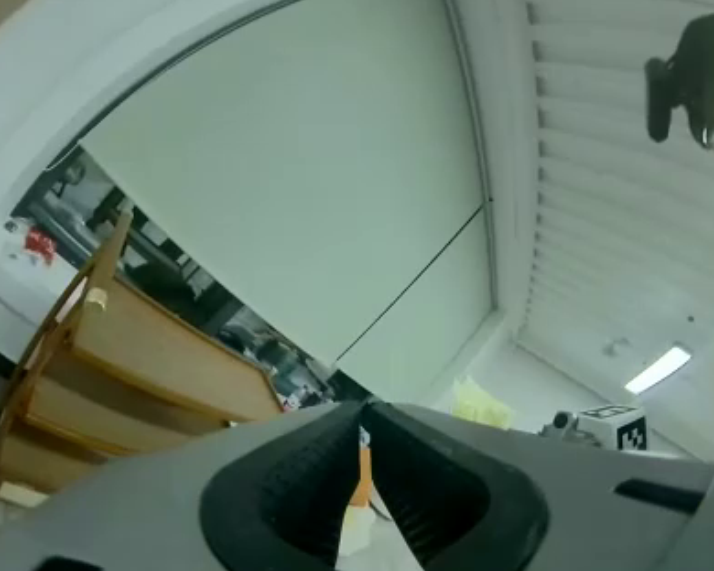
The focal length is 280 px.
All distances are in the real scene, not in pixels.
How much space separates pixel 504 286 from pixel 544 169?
1.466 meters

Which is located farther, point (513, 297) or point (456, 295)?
point (513, 297)

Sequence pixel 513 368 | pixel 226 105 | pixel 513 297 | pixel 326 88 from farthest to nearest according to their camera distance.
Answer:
pixel 513 368, pixel 513 297, pixel 326 88, pixel 226 105

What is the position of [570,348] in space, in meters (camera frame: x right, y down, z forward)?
(2.796, 0.863, 3.072)

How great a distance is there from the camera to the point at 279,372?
2.055 meters

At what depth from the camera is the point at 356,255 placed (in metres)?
1.498

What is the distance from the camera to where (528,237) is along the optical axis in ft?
7.628

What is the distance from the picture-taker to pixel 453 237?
2038 millimetres

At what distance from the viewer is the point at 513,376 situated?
3575mm

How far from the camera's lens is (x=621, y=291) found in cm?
192.2

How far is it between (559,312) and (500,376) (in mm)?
1316

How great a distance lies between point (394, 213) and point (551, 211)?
5.138ft

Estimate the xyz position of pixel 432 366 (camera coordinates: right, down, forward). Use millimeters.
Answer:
(826, 897, 2913)

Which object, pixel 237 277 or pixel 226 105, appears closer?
pixel 226 105

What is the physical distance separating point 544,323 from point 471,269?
65.80 inches

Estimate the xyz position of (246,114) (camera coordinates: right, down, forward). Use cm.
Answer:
(-40.2, -61.3, 85.8)

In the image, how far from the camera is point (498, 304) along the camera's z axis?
3.275 metres

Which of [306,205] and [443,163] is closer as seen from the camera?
[306,205]

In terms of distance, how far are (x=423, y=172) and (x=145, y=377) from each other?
159.7 centimetres

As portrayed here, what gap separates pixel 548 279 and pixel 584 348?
3.846 ft

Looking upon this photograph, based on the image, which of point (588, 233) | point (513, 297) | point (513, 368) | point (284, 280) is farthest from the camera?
point (513, 368)

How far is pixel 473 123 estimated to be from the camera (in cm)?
160.2

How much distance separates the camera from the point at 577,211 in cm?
182.7
